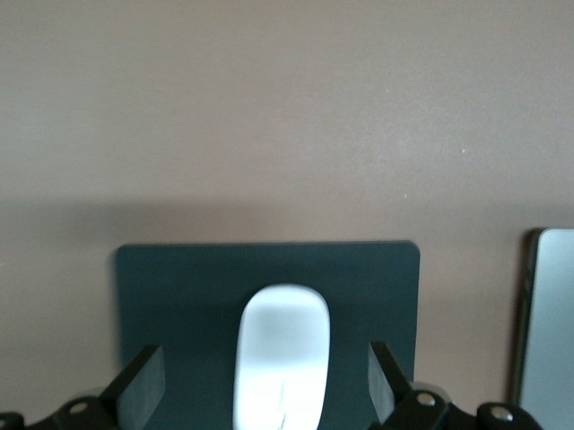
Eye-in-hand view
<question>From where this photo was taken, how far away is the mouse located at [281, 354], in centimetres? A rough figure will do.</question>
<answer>The mouse located at [281, 354] has a depth from the camera of 24 centimetres.</answer>
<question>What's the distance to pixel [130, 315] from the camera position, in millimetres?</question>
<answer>Pixel [130, 315] has a depth from the camera of 234 millimetres.</answer>
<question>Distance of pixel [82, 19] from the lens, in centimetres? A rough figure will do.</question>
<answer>The range from the camera to pixel [82, 19] is 20 centimetres.</answer>
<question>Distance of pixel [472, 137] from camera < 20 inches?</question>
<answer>yes</answer>
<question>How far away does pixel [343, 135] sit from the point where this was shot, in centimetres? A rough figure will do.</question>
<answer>From the lens, pixel [343, 135] is about 23 centimetres away.</answer>
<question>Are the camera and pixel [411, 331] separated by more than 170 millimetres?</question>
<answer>yes</answer>
